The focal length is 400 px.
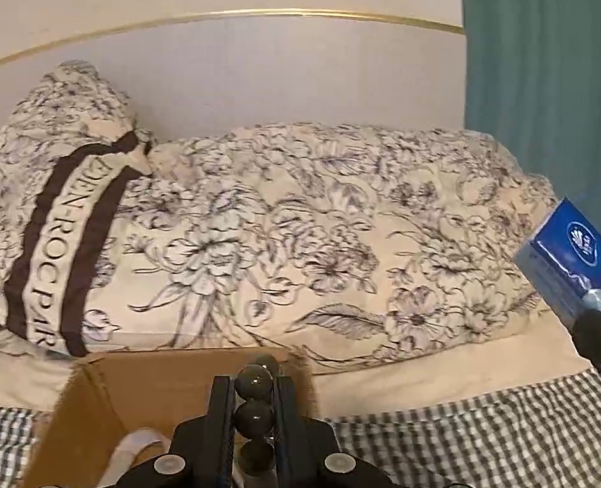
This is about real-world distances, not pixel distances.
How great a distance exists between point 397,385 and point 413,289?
0.444 ft

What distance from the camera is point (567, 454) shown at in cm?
36.6

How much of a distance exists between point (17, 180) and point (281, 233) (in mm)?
478

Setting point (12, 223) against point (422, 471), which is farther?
point (12, 223)

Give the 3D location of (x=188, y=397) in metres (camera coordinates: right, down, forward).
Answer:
(-0.112, 0.155, 0.367)

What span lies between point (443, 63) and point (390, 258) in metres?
0.856

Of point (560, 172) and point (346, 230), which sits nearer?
point (346, 230)

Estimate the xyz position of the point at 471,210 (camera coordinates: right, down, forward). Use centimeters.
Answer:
(30.6, -6.6, 66.1)

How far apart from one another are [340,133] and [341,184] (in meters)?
0.145

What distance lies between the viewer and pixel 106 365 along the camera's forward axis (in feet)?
1.123

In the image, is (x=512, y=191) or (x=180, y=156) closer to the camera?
(x=512, y=191)

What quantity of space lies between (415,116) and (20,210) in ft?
3.571

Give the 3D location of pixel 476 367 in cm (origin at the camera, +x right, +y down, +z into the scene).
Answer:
(27.1, 17.7, 53.8)

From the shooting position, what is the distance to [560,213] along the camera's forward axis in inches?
5.84

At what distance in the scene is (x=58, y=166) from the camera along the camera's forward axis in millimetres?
510

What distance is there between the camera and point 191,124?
3.692ft

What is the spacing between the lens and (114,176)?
56.4 cm

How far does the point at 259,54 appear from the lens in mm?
1060

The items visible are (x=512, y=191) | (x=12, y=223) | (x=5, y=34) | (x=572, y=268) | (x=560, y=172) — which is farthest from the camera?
(x=560, y=172)

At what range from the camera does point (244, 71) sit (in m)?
1.078

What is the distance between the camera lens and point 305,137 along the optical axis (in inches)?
29.12

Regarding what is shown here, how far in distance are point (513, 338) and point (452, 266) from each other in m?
0.181

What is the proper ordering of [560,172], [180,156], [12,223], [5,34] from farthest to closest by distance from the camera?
[560,172] → [5,34] → [180,156] → [12,223]
